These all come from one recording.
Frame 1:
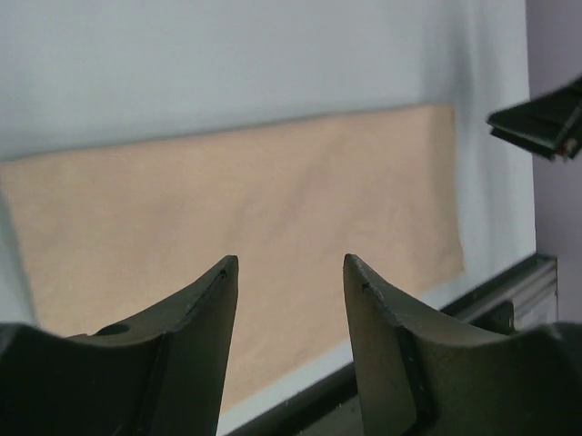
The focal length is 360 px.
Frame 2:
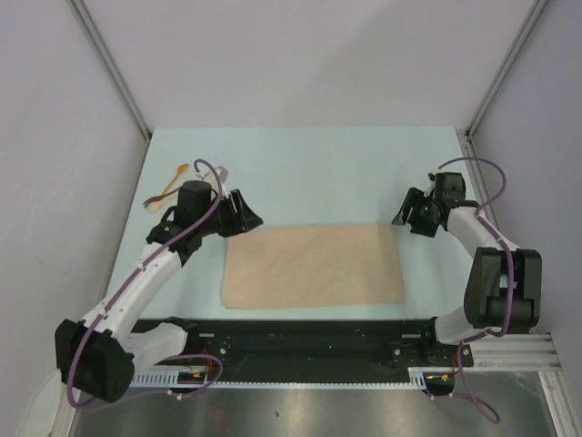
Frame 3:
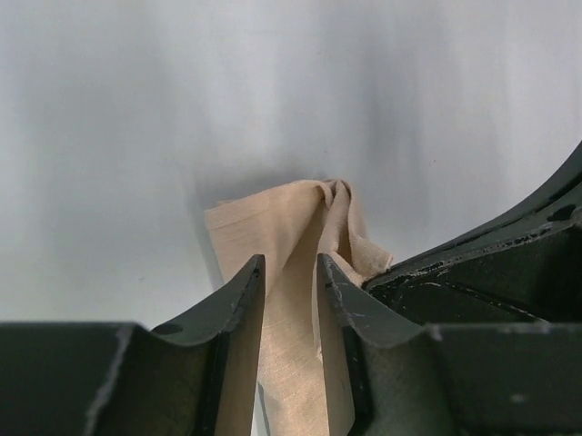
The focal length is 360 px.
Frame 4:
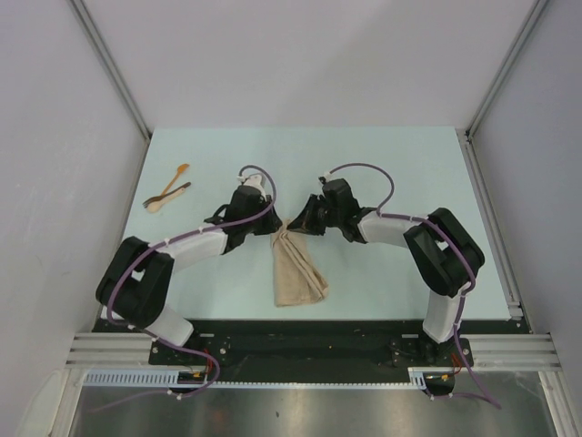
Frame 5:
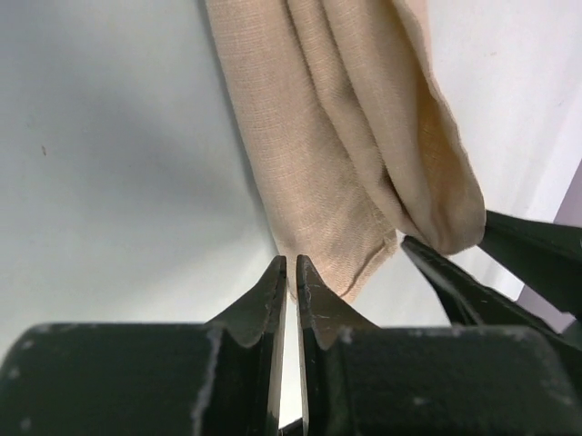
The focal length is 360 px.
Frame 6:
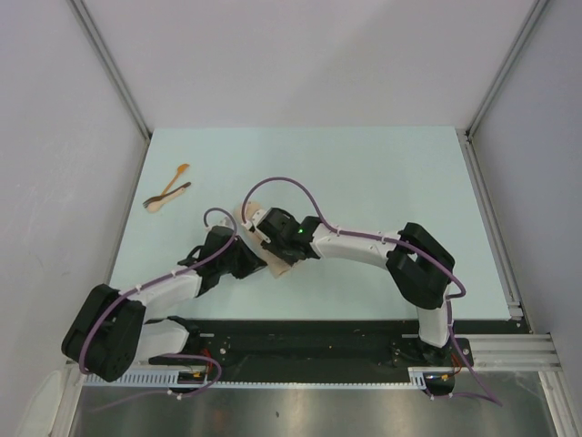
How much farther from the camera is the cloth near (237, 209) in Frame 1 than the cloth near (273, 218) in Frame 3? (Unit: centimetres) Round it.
12 cm.
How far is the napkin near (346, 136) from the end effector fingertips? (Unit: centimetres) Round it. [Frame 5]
6 cm.
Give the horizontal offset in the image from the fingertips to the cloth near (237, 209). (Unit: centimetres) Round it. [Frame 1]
5 cm to the left.
